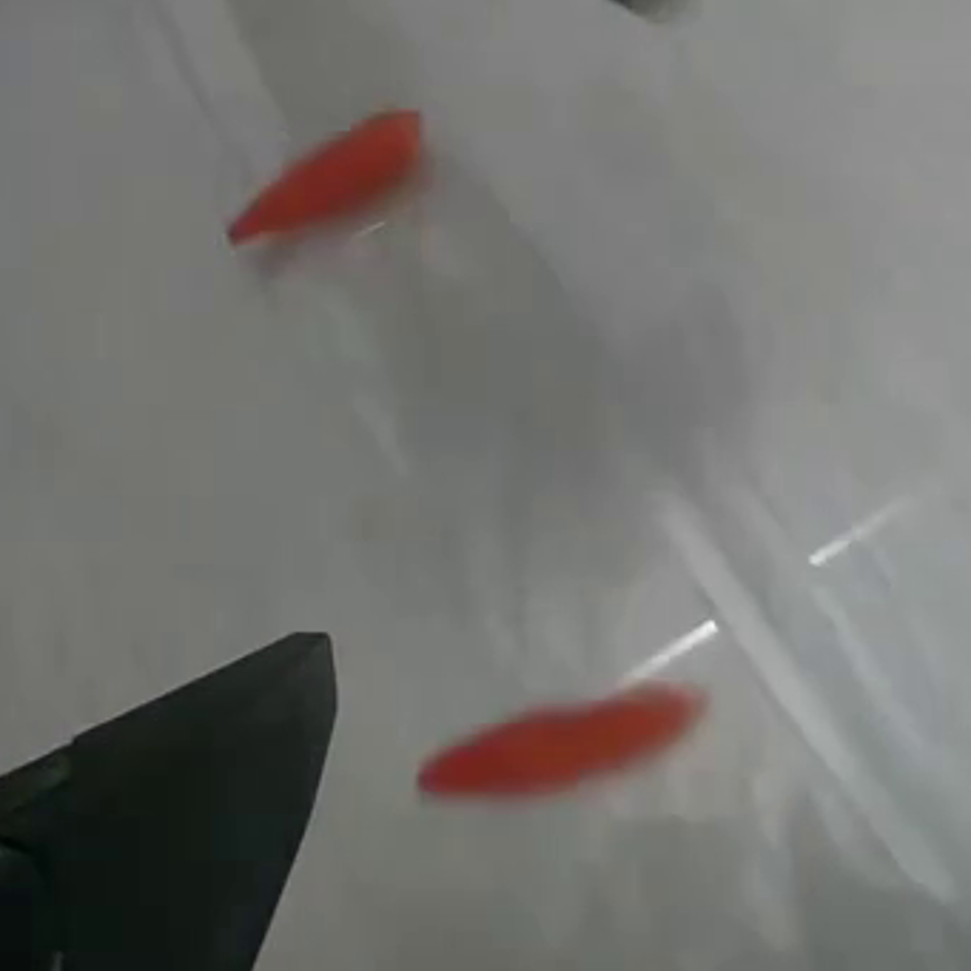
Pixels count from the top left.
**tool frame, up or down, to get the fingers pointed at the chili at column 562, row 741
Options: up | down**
down

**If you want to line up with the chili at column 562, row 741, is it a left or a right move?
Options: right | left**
left

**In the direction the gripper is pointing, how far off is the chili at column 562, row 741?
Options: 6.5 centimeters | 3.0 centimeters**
6.5 centimeters

